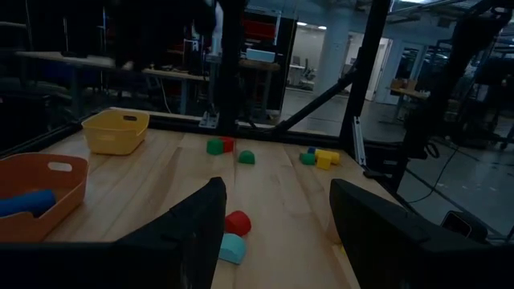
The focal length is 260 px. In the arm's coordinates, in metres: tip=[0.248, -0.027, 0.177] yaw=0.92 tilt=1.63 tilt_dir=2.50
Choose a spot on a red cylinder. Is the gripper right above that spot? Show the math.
Red cylinder: pixel (238, 224)
Going straight down, the gripper lands: below the image
Error right in the image ≈ -0.017 m
Error up in the image ≈ 0.217 m
Image right, in the arm's axes = (cos(yaw), sin(yaw)) = (cos(0.92), sin(0.92)) = (0.606, 0.796)
Image up, in the arm's axes = (-sin(yaw), cos(yaw)) = (-0.796, 0.606)
Move = error right × image right + error up × image up = -0.017 × (0.606, 0.796) + 0.217 × (-0.796, 0.606) = (-0.183, 0.118) m
Goal = tip + move = (0.248, -0.027) + (-0.183, 0.118) = (0.065, 0.091) m
Distance to move = √((-0.183)² + 0.118²) = 0.218 m
Lined up (within 0.02 m)? 0.218 ≥ 0.02, so no
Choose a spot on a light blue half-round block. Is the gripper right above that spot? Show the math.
Light blue half-round block: pixel (233, 251)
Going straight down, the gripper lands: below the image
Error right in the image ≈ -0.018 m
Error up in the image ≈ 0.165 m
Image right, in the arm's axes = (cos(yaw), sin(yaw)) = (cos(0.92), sin(0.92)) = (0.606, 0.796)
Image up, in the arm's axes = (-sin(yaw), cos(yaw)) = (-0.796, 0.606)
Move = error right × image right + error up × image up = -0.018 × (0.606, 0.796) + 0.165 × (-0.796, 0.606) = (-0.142, 0.086) m
Goal = tip + move = (0.248, -0.027) + (-0.142, 0.086) = (0.106, 0.059) m
Distance to move = √((-0.142)² + 0.086²) = 0.166 m
Lined up (within 0.02 m)? 0.166 ≥ 0.02, so no
